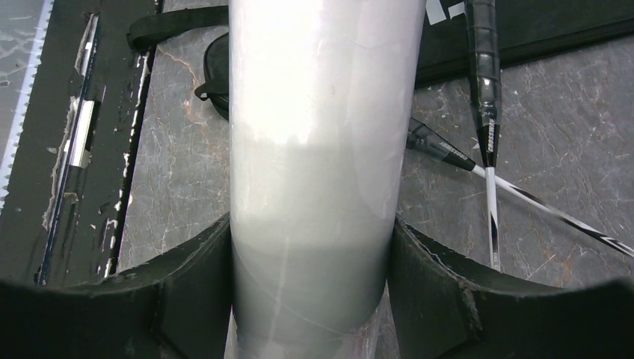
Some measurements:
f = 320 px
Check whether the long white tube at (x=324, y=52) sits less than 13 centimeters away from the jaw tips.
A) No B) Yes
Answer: B)
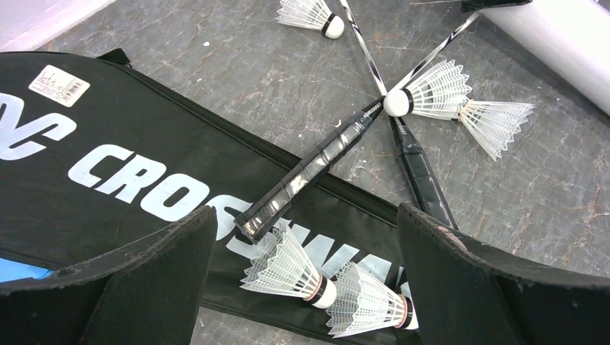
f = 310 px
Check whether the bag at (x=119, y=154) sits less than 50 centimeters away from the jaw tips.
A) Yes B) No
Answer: A)
